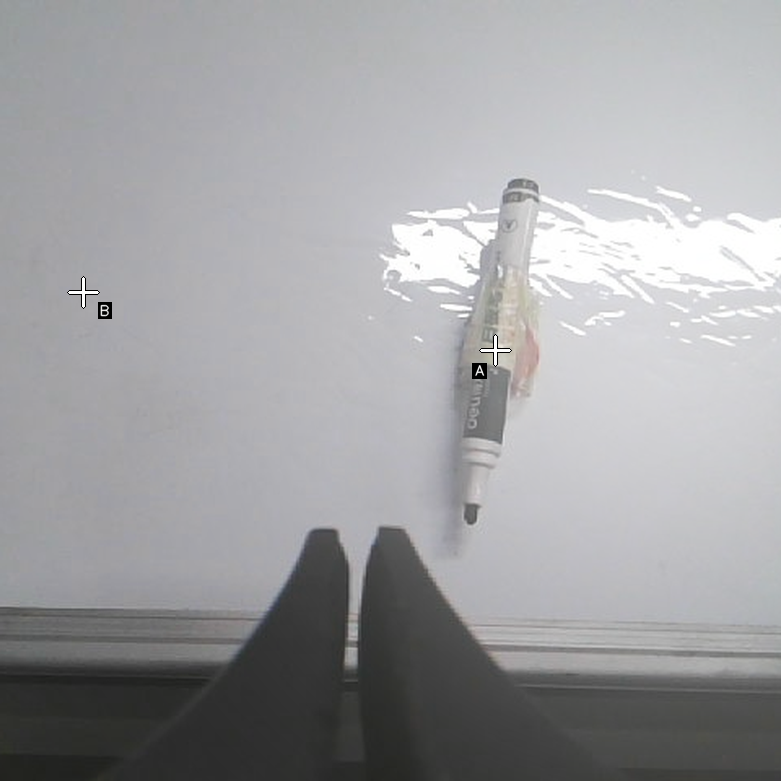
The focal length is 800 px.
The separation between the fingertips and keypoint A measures 0.192 metres.
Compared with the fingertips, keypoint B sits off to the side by 0.107 metres left.
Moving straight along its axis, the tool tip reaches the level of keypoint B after 0.217 metres.
